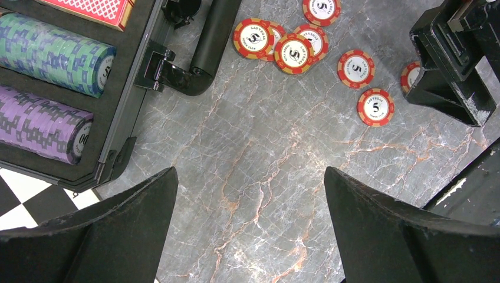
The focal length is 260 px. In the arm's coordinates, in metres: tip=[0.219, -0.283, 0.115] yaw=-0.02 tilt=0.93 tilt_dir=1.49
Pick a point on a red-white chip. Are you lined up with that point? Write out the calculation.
Red-white chip: at (309, 30)
Where the gripper would land if it went straight down: (242, 165)
Offset right in the picture: about 0.067 m
Offset up in the picture: about 0.135 m
Picture right, in the arm's axes = (cos(yaw), sin(yaw)) = (cos(-0.02), sin(-0.02)) = (1.000, -0.020)
Picture up, in the arm's axes = (-sin(yaw), cos(yaw)) = (0.020, 1.000)
Move = offset right * picture right + offset up * picture up = 0.067 * (1.000, -0.020) + 0.135 * (0.020, 1.000) = (0.070, 0.134) m
Target = tip + move = (0.219, -0.283) + (0.070, 0.134) = (0.289, -0.149) m
Distance to move = sqrt(0.070^2 + 0.134^2) = 0.151 m
Lined up (within 0.02 m)? 0.151 >= 0.02, so no
